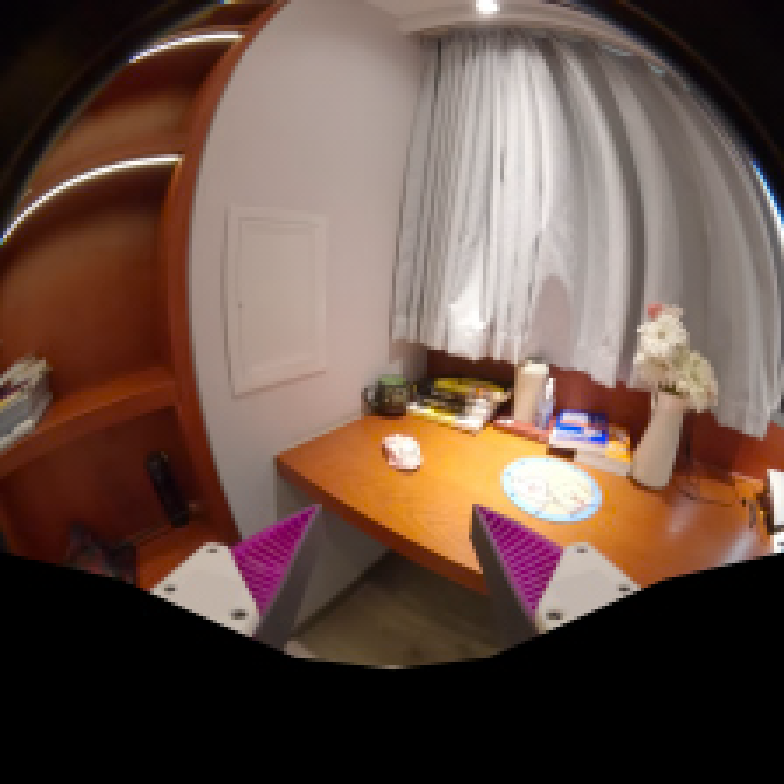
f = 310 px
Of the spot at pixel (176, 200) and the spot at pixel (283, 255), the spot at pixel (283, 255) is lower.
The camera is 0.35 meters above the table.
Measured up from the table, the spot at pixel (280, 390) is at 0.14 meters.
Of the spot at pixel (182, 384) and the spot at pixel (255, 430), the spot at pixel (182, 384) is higher.
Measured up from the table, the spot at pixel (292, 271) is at 0.38 meters.
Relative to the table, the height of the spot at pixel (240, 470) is 0.00 meters.
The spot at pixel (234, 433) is 0.08 meters above the table.
